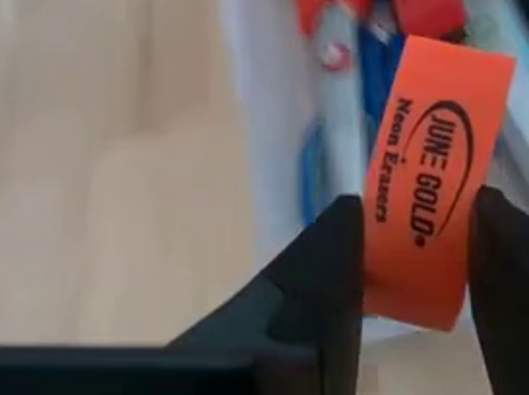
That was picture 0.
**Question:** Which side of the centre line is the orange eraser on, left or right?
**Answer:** right

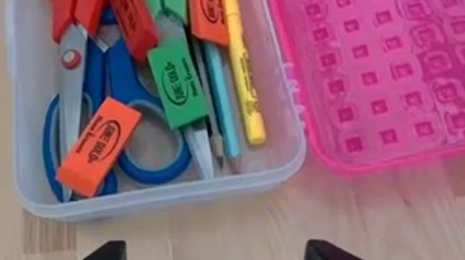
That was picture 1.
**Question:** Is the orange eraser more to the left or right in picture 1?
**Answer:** left

